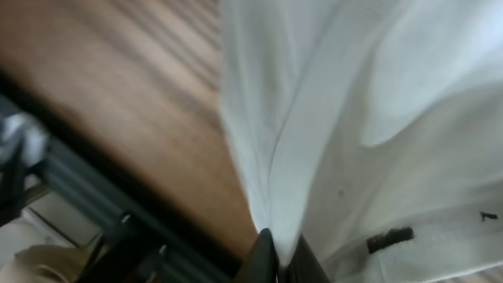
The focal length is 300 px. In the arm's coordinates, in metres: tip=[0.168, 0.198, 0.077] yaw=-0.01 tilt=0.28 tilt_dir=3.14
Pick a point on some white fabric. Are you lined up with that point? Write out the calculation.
White fabric: pixel (404, 82)
Spot straight below the gripper: (326, 137)
Gap right in the picture ≈ 0.036 m
Gap up in the picture ≈ 0.031 m
Picture right, in the arm's axes = (cos(yaw), sin(yaw)) = (cos(-0.01), sin(-0.01)) = (1.000, -0.010)
Picture up, in the arm's axes = (-sin(yaw), cos(yaw)) = (0.010, 1.000)
Move = gap right · picture right + gap up · picture up = 0.036 · (1.000, -0.010) + 0.031 · (0.010, 1.000) = (0.036, 0.031) m
Target = tip + move = (0.168, 0.198) + (0.036, 0.031) = (0.204, 0.229) m
Length of the move = √(0.036² + 0.031²) = 0.048 m
Lined up (within 0.02 m)? 0.048 ≥ 0.02, so no
